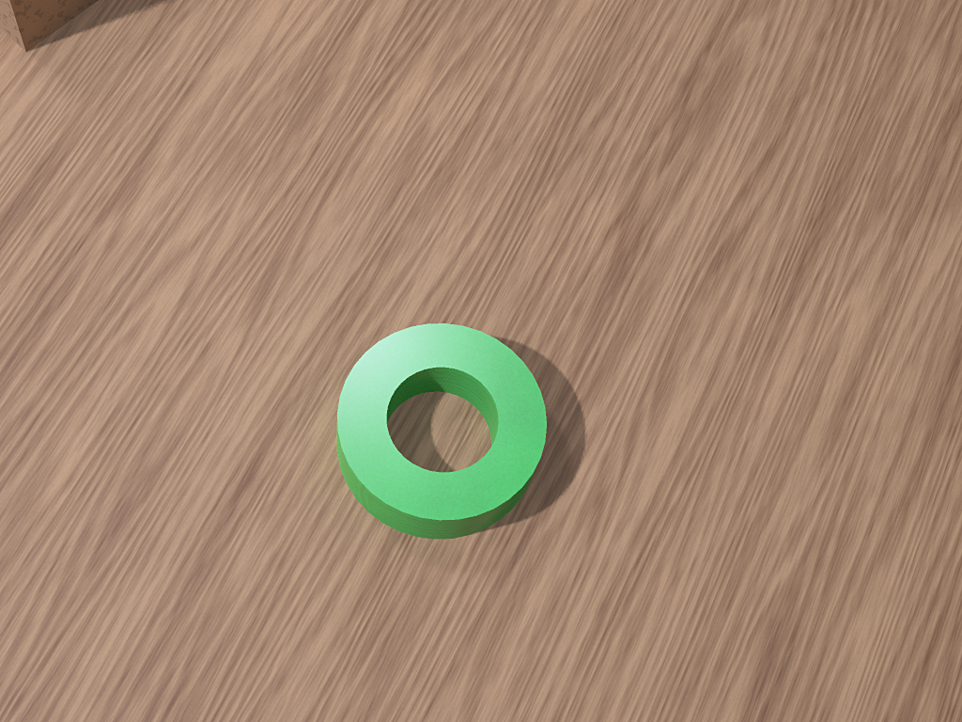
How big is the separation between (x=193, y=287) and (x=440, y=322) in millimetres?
76

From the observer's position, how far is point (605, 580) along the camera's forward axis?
41.5 cm

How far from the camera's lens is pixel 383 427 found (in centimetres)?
40.6

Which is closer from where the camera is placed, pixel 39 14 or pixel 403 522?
pixel 403 522

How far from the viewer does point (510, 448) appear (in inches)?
16.06

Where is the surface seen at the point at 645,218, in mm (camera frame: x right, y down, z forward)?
(53, -46, 464)

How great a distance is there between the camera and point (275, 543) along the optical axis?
0.410 meters

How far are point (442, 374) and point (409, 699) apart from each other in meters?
0.093

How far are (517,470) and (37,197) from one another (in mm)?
173

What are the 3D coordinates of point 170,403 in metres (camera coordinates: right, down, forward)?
(-0.091, 0.013, 0.423)

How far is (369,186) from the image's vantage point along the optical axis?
458 mm

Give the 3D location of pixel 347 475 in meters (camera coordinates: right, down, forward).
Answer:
(-0.038, 0.033, 0.412)

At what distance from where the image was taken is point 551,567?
41.5 centimetres

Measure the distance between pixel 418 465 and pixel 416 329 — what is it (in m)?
0.040

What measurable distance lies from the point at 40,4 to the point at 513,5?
0.155m

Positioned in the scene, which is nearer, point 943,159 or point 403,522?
point 403,522

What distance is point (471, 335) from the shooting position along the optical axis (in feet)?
1.379

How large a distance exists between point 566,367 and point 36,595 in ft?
0.548

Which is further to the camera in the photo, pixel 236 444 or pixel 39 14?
pixel 39 14

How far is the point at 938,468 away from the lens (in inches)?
17.32

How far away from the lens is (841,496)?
1.421 ft
